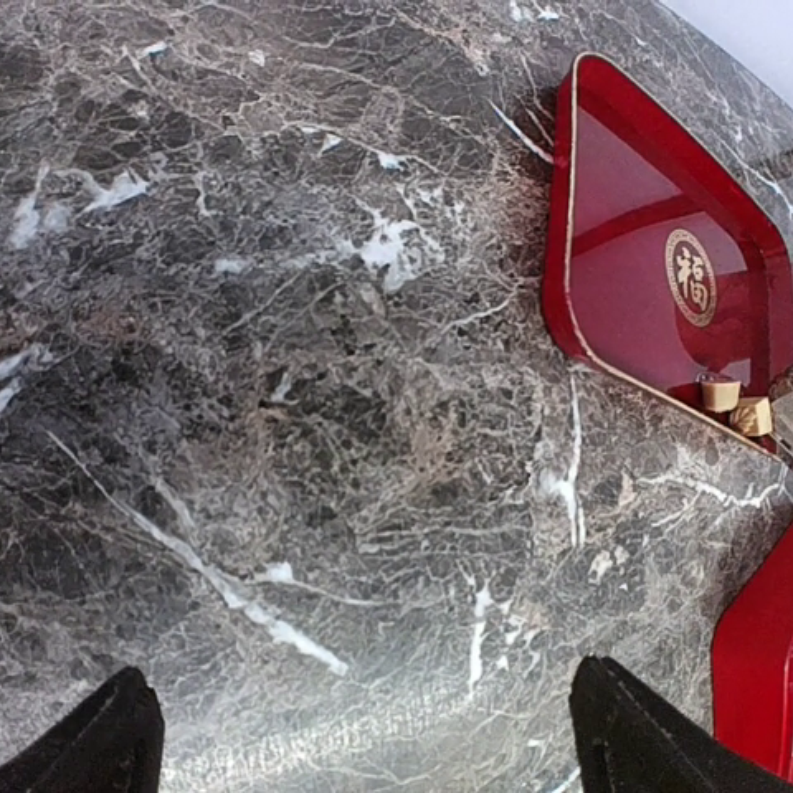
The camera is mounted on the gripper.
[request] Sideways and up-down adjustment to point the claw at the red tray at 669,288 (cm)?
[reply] The move is 16.0 cm right and 3.4 cm up.
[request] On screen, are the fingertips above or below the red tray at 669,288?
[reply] In the photo, the fingertips are below the red tray at 669,288.
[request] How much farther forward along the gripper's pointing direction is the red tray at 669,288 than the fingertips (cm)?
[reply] Still 20.0 cm.
